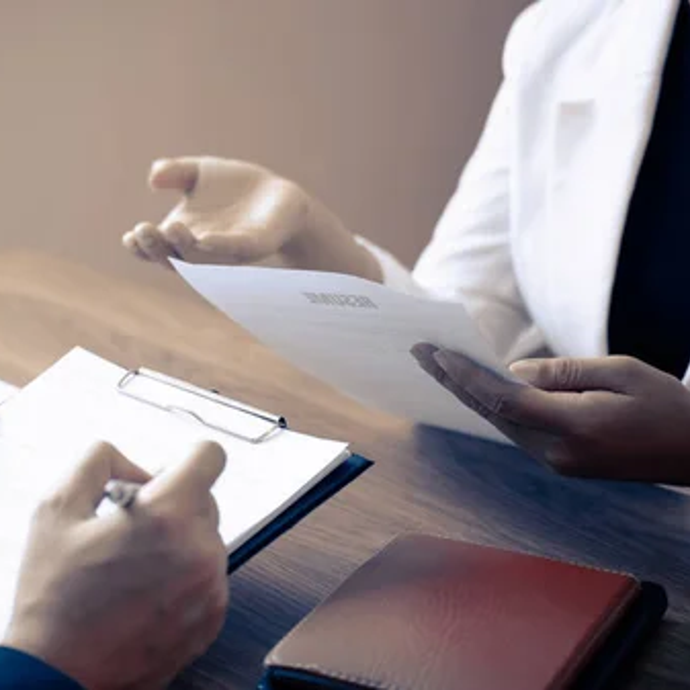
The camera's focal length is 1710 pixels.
distance camera to the printed document near column 353, row 334 (metres): 0.97
camera range to the spot at pixel column 678, row 17 (metres): 1.25
the spot at pixel column 381, row 465 distance to camera (metres): 1.05
